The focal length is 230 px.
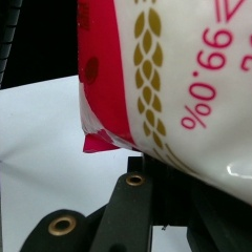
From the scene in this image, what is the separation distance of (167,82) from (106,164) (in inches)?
7.27

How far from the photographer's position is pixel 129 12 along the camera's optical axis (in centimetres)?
6.7

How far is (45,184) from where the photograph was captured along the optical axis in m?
0.223

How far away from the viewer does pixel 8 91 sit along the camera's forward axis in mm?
375

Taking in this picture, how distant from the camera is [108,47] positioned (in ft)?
0.247

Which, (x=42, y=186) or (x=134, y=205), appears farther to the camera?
(x=42, y=186)

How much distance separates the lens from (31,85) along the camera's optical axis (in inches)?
15.37

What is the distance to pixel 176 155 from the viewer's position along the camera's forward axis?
2.43 inches

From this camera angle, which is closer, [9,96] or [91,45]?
[91,45]

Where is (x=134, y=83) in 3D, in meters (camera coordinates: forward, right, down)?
(0.072, 0.003, -0.013)

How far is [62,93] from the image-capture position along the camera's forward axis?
367 mm

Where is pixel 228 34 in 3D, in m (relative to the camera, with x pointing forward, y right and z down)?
(0.053, 0.024, -0.022)

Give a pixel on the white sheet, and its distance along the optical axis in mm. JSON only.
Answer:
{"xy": [51, 157], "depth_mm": 252}

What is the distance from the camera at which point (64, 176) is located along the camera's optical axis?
0.750ft

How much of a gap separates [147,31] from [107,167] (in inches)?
7.29

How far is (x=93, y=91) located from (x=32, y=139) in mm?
219

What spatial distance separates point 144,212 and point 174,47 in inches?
1.76

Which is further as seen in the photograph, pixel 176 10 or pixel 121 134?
pixel 121 134
